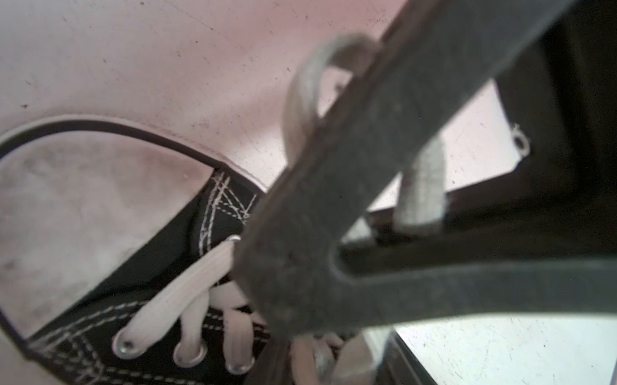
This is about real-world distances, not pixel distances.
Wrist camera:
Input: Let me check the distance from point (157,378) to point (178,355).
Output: 0.8 cm.
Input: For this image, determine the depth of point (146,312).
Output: 8.9 cm.
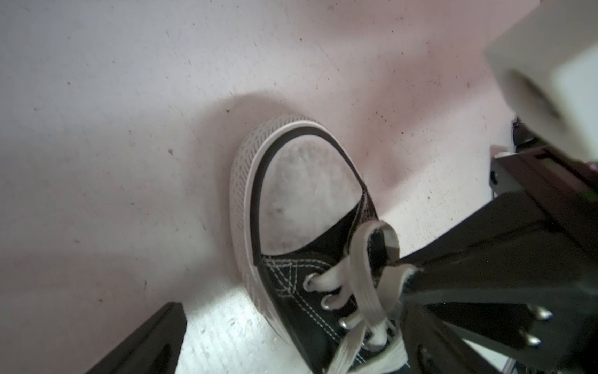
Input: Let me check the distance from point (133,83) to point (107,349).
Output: 10.9 cm.
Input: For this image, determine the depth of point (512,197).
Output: 11.5 cm.
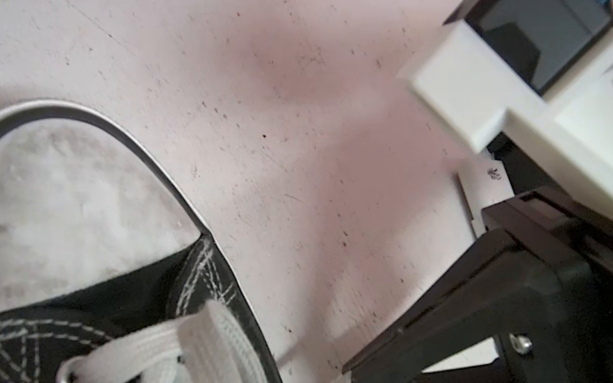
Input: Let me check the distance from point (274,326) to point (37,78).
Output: 12.2 cm.
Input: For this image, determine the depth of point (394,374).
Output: 16.7 cm.
